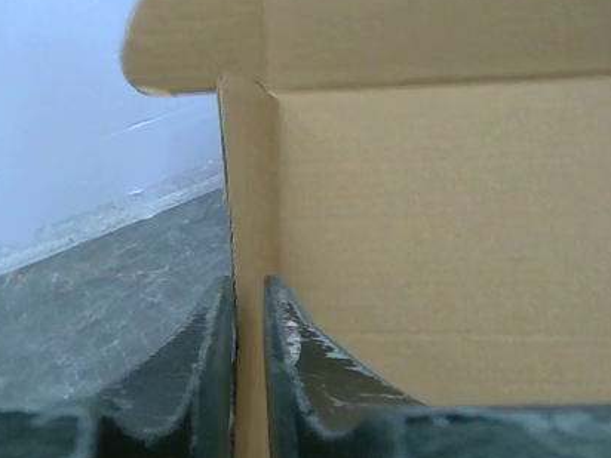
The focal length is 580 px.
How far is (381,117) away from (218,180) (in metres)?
0.429

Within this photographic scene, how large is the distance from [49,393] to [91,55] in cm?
28.9

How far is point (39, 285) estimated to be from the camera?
503 millimetres

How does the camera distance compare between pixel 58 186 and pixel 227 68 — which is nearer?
pixel 227 68

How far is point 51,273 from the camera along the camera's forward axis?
0.516 m

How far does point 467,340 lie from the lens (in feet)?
0.623

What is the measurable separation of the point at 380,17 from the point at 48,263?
0.447 m

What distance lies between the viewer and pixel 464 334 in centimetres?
19.0

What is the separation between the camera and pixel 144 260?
0.515 metres

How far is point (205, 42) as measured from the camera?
0.181 meters

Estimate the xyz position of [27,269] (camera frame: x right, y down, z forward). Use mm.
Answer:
(-264, 38, 528)

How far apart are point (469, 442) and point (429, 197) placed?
0.157 m

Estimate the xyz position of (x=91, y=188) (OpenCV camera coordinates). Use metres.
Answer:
(-0.208, -0.039, 0.543)

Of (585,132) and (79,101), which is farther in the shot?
(79,101)

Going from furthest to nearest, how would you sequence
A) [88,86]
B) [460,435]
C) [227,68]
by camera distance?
[88,86], [227,68], [460,435]

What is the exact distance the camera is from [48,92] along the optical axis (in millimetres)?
488

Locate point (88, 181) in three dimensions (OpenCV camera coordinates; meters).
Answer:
(-0.209, -0.046, 0.538)

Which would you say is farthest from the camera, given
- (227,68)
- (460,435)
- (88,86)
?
(88,86)

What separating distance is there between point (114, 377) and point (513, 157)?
0.507ft

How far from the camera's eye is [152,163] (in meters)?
0.564

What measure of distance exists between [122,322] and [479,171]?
0.338m

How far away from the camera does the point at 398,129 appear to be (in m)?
0.192
